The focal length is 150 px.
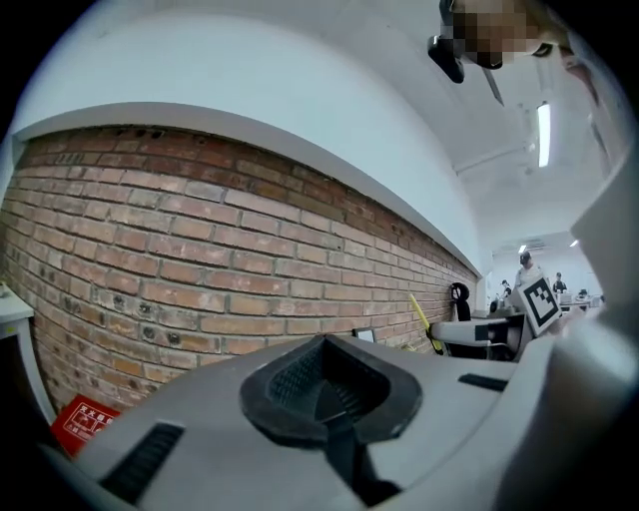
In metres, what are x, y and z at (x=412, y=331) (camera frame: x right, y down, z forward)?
(0.538, 0.439, 0.749)

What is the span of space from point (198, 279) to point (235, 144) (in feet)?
1.448

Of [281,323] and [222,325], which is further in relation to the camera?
[281,323]

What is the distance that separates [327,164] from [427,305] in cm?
103.5

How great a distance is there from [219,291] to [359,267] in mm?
489

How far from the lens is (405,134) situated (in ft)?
2.475

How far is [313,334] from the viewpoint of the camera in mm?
457

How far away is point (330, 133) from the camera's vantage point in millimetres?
409

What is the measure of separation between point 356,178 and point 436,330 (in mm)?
512

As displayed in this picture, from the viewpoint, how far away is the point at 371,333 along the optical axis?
1.826 ft

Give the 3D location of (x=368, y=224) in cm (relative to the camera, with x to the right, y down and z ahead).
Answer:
(21.4, -14.7, 64.5)

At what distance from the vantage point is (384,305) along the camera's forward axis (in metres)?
0.641

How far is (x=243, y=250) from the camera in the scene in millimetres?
389

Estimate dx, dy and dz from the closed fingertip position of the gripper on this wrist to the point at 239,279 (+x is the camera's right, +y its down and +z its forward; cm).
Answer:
(-22.8, 0.9, 26.4)

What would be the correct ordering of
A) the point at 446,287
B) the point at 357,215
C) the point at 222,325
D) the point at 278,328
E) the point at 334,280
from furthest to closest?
the point at 446,287
the point at 357,215
the point at 334,280
the point at 278,328
the point at 222,325

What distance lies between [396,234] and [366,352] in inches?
31.15

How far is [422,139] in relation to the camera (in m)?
0.963

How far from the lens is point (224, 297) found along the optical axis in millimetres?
349

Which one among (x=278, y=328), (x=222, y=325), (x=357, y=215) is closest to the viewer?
(x=222, y=325)

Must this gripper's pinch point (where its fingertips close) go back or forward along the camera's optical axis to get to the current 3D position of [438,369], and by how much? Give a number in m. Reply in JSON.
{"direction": "back", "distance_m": 0.064}

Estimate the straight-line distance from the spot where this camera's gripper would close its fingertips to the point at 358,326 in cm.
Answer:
51.5

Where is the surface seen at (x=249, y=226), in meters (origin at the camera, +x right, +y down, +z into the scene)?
(-0.205, -0.089, 0.402)

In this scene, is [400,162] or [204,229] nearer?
[204,229]

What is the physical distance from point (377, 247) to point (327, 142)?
18.46 inches

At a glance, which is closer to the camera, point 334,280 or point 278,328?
point 278,328

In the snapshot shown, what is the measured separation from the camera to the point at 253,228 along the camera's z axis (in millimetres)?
407

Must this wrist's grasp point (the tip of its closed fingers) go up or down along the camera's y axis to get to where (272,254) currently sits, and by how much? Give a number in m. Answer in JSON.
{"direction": "up", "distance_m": 0.062}
